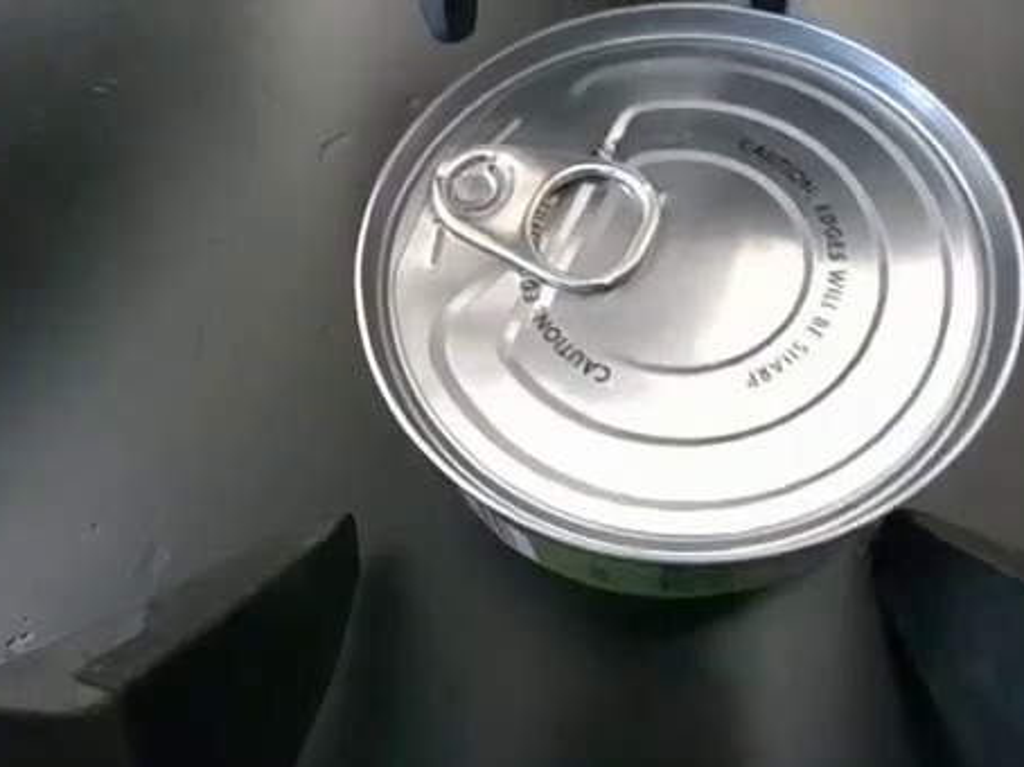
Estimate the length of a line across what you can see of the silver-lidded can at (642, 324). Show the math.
Physical span ≈ 7.5 cm
Endpoints: (457, 483), (921, 85)
Span in the image = √((921 - 457)² + (483 - 85)²) = 611 px
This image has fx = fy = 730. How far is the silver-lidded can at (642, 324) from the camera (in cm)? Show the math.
Distance from the camera = focal length · physical span / span in the image = 730 · 7.5 / 611 = 9.0 cm
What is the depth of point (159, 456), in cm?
12.1
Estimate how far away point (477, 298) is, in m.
0.09
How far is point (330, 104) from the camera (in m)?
0.15
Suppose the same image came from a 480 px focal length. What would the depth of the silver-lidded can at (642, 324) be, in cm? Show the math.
Distance from the camera = focal length · physical span / span in the image = 480 · 7.5 / 611 = 5.9 cm
